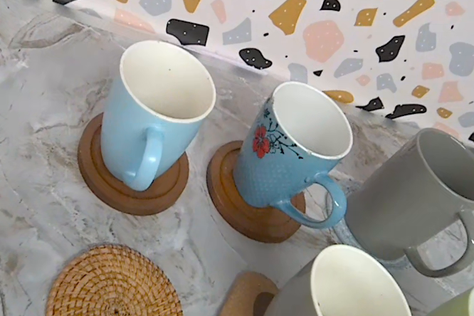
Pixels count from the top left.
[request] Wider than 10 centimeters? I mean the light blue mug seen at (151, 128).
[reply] no
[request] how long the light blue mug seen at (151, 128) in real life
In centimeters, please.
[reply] 11.7 centimeters
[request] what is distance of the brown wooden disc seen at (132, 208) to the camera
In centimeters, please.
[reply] 42.3 centimeters
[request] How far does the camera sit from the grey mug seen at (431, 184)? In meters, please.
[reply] 0.427 meters
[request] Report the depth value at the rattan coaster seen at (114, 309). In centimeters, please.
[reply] 36.6 centimeters
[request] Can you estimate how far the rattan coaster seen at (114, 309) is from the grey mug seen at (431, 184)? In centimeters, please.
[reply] 29.4 centimeters
